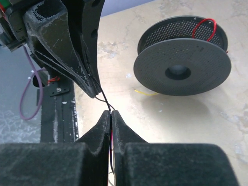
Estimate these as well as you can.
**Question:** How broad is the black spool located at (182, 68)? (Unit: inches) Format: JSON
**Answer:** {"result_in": 6.4}

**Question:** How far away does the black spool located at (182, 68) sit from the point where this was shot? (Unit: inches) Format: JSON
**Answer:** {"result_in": 14.7}

